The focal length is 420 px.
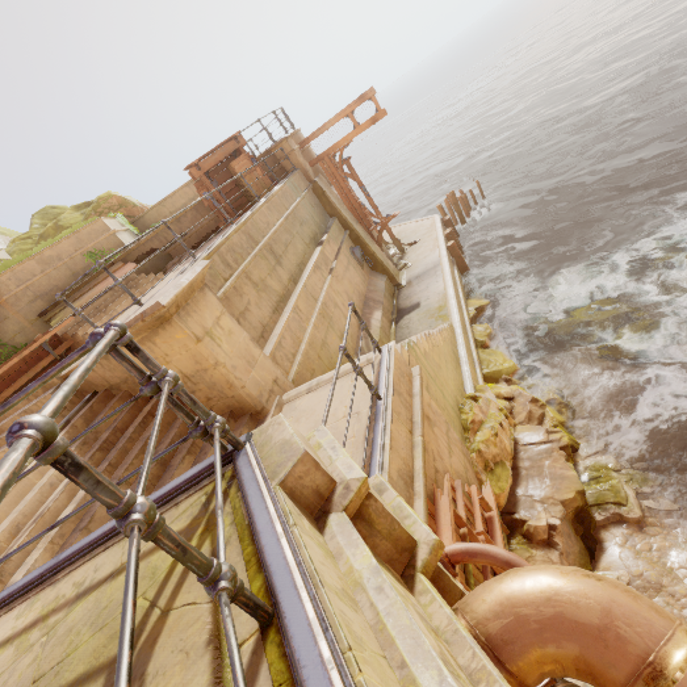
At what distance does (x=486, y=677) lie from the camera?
5.83ft

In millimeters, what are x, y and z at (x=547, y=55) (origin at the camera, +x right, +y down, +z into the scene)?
(27292, -38396, 55166)

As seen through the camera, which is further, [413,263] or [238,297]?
[413,263]

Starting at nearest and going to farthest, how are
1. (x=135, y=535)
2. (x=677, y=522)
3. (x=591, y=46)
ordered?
(x=135, y=535)
(x=677, y=522)
(x=591, y=46)

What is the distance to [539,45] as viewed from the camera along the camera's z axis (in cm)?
6722

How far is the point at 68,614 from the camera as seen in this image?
2319mm

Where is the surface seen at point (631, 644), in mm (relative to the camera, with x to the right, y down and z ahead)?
(1341, 1399, 1863)

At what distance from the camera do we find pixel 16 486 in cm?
596

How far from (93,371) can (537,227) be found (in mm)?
19171

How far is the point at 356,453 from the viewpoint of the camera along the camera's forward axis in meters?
5.07

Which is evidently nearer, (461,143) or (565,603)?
(565,603)

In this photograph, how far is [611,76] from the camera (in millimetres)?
31198

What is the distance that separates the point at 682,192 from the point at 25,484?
2067 cm

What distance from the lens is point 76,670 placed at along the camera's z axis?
6.26 ft

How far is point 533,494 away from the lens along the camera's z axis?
744cm

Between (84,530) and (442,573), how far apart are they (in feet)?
15.4

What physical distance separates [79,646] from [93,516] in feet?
13.0

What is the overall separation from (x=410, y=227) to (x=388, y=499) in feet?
71.2

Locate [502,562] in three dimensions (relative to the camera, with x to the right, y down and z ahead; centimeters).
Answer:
(119, 164, 306)

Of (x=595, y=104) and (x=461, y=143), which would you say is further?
(x=461, y=143)

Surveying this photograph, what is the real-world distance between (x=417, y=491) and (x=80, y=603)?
347 centimetres

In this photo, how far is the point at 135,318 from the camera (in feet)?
19.8

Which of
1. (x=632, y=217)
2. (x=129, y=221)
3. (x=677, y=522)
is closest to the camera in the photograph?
(x=677, y=522)
